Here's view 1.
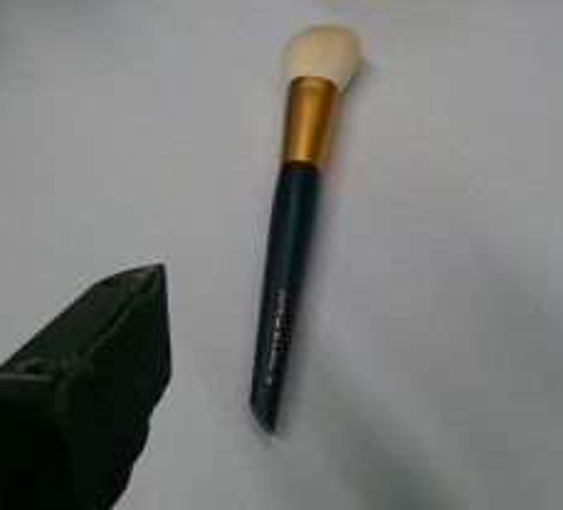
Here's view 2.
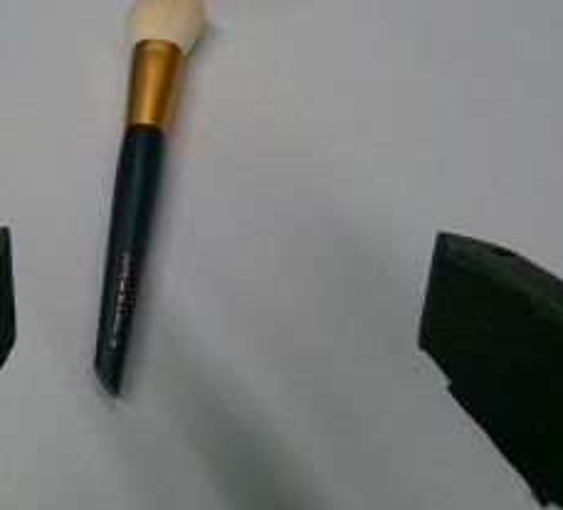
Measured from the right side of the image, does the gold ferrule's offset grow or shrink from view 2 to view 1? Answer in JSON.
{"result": "shrink"}

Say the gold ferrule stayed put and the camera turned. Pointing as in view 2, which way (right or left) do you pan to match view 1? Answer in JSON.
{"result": "left"}

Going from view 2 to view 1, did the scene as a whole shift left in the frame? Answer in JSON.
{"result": "no"}

